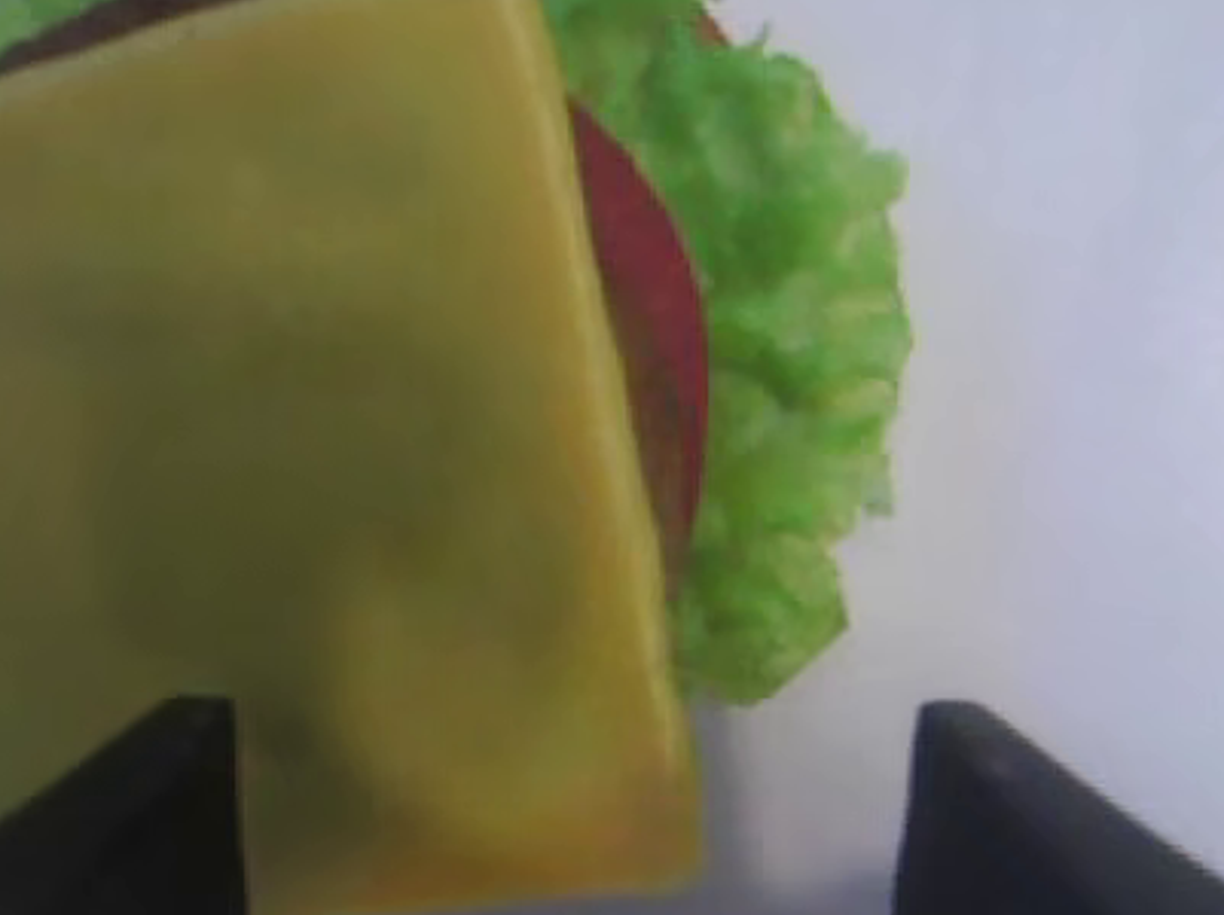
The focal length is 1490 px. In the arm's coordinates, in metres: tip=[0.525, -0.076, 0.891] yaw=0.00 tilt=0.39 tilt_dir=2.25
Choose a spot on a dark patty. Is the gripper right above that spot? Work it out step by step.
Dark patty: pixel (144, 10)
Where the gripper would land: (591, 787)
Gap right in the image ≈ -0.044 m
Gap up in the image ≈ 0.069 m
Image right, in the arm's axes = (cos(yaw), sin(yaw)) = (cos(0.00), sin(0.00)) = (1.000, 0.000)
Image up, in the arm's axes = (-sin(yaw), cos(yaw)) = (0.000, 1.000)
Move = gap right * image right + gap up * image up = -0.044 * (1.000, 0.000) + 0.069 * (0.000, 1.000) = (-0.044, 0.069) m
New position = tip + move = (0.525, -0.076) + (-0.044, 0.069) = (0.481, -0.007) m
Length of the move = sqrt((-0.044)^2 + 0.069^2) = 0.082 m
Lined up (within 0.02 m)? 0.082 >= 0.02, so no
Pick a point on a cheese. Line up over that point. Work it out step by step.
Cheese: pixel (175, 431)
Where the gripper would land: (591, 787)
Gap right in the image ≈ -0.039 m
Gap up in the image ≈ 0.031 m
Image right, in the arm's axes = (cos(yaw), sin(yaw)) = (cos(0.00), sin(0.00)) = (1.000, 0.000)
Image up, in the arm's axes = (-sin(yaw), cos(yaw)) = (0.000, 1.000)
Move = gap right * image right + gap up * image up = -0.039 * (1.000, 0.000) + 0.031 * (0.000, 1.000) = (-0.039, 0.031) m
New position = tip + move = (0.525, -0.076) + (-0.039, 0.031) = (0.486, -0.045) m
Length of the move = sqrt((-0.039)^2 + 0.031^2) = 0.050 m
Lined up already (within 0.02 m)? 0.050 >= 0.02, so no
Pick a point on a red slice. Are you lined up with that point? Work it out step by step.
Red slice: pixel (657, 340)
Where the gripper would land: (591, 787)
Gap right in the image ≈ 0.003 m
Gap up in the image ≈ 0.040 m
Image right, in the arm's axes = (cos(yaw), sin(yaw)) = (cos(0.00), sin(0.00)) = (1.000, 0.000)
Image up, in the arm's axes = (-sin(yaw), cos(yaw)) = (0.000, 1.000)
Move = gap right * image right + gap up * image up = 0.003 * (1.000, 0.000) + 0.040 * (0.000, 1.000) = (0.003, 0.040) m
New position = tip + move = (0.525, -0.076) + (0.003, 0.040) = (0.528, -0.036) m
Length of the move = sqrt(0.003^2 + 0.040^2) = 0.040 m
Lined up (within 0.02 m)? 0.040 >= 0.02, so no
